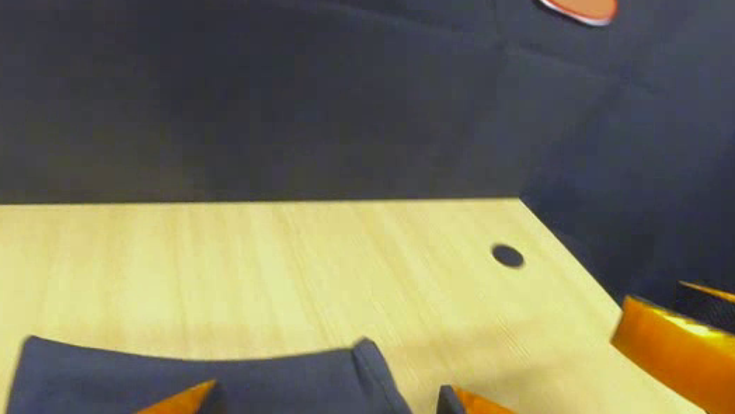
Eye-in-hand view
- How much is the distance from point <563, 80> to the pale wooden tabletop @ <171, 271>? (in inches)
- In the real scene, point <563, 80> and the pale wooden tabletop @ <171, 271> are separated by 20.0 in, point to point.
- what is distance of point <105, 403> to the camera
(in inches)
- The distance from the camera to point <105, 403> is 11.0 in.
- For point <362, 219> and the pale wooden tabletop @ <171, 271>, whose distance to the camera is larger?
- Of point <362, 219> and the pale wooden tabletop @ <171, 271>, the camera is farther from point <362, 219>.
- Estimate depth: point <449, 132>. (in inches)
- Point <449, 132> is at a depth of 21.1 in.
